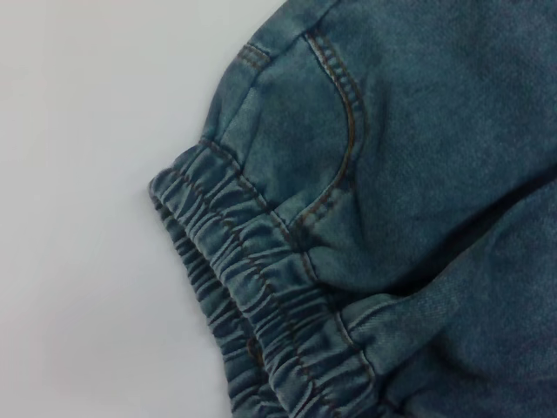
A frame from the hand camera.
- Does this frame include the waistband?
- Yes
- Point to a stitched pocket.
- 343,131
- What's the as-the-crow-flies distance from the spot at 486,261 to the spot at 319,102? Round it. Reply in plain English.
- Best guess: 0.11 m.
